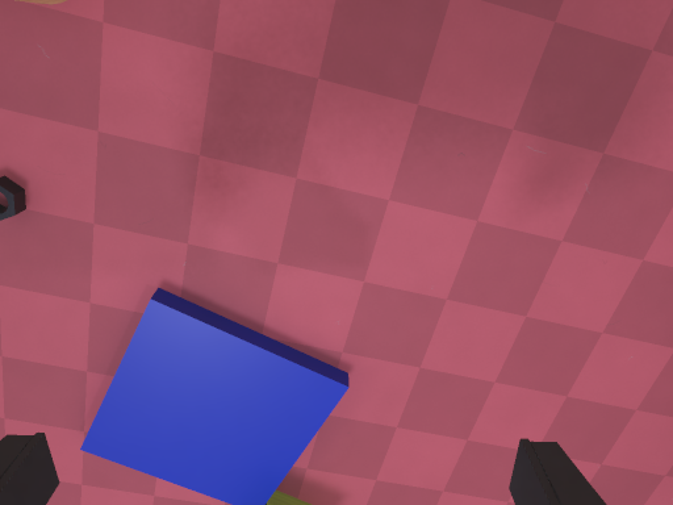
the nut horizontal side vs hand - Left
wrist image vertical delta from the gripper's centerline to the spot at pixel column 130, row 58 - Up 7.9 centimeters
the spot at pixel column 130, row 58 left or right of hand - Left
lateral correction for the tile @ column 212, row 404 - Left
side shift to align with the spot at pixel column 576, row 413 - Right 11.8 centimeters
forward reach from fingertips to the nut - 7.7 centimeters
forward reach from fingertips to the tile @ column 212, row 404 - 7.6 centimeters
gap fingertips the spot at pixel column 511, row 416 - 14.2 centimeters
